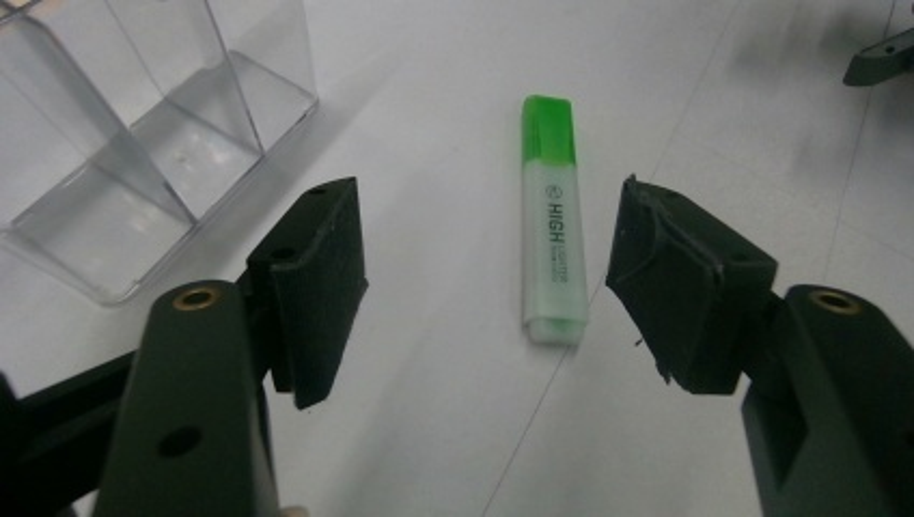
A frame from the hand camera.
The physical width of the highlighter @ column 552, row 220 comes out to 2.5 centimeters.
The z-distance from the camera to the highlighter @ column 552, row 220 is 19.6 centimeters.
